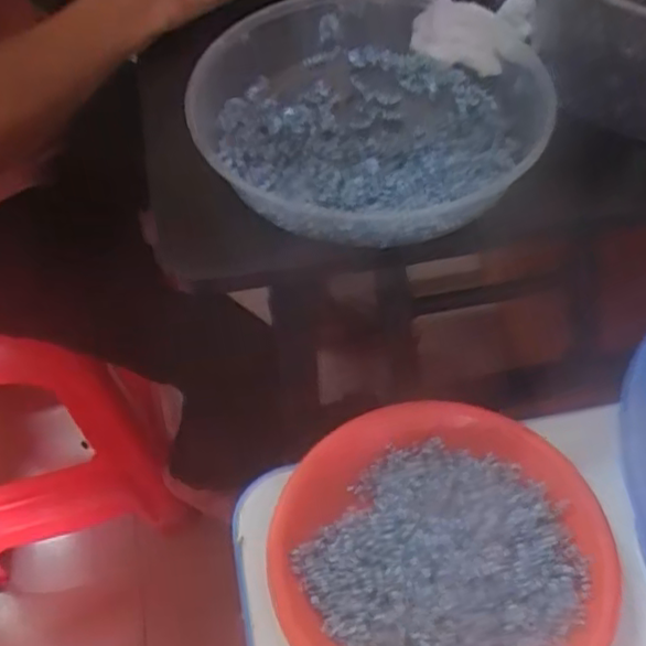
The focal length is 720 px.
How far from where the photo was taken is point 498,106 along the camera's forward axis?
520mm

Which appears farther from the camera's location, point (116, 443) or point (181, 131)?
point (116, 443)

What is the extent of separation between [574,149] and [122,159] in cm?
35.6

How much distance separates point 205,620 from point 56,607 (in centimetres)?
22.0

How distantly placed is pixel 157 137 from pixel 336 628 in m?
0.404

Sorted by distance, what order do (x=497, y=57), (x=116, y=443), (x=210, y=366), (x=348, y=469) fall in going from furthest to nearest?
(x=116, y=443) → (x=210, y=366) → (x=497, y=57) → (x=348, y=469)

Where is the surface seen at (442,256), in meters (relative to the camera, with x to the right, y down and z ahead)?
(0.096, -0.052, 0.585)

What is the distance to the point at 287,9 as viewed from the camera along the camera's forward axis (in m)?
0.543

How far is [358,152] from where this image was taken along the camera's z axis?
475 mm

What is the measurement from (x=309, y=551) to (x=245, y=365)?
13.39 inches

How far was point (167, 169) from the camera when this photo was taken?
619 millimetres

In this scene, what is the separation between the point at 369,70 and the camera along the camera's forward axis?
550mm

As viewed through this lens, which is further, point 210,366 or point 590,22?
point 210,366

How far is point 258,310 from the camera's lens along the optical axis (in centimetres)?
70.2

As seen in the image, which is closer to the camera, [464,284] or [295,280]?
[464,284]

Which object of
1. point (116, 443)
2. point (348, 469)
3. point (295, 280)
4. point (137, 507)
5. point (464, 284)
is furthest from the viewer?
point (137, 507)

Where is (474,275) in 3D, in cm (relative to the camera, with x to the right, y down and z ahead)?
(12.4, -3.8, 59.6)

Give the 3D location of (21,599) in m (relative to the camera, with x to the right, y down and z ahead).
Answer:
(-0.445, 0.409, 1.042)

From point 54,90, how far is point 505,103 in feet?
1.038

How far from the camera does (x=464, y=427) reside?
45.4cm

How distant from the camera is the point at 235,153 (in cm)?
47.2

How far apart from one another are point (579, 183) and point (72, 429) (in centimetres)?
101.6

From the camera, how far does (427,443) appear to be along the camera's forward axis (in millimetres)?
454
